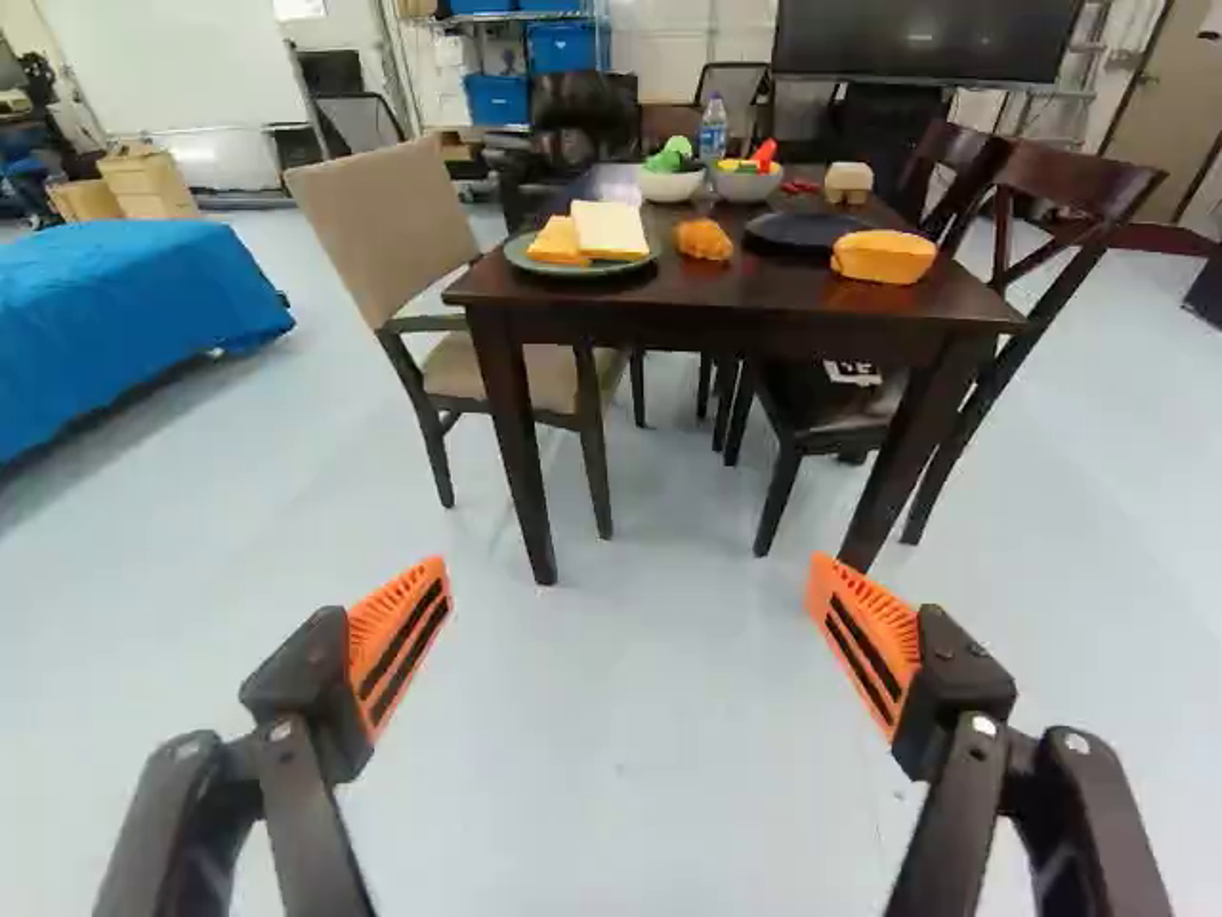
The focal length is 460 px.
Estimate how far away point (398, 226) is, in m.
0.921
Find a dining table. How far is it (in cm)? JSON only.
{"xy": [659, 295], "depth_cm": 63.8}
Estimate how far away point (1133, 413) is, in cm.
164.7
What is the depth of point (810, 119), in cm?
349.1
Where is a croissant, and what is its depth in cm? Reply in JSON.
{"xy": [705, 241], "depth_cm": 74.3}
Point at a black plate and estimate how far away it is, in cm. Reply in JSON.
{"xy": [802, 234], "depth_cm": 85.3}
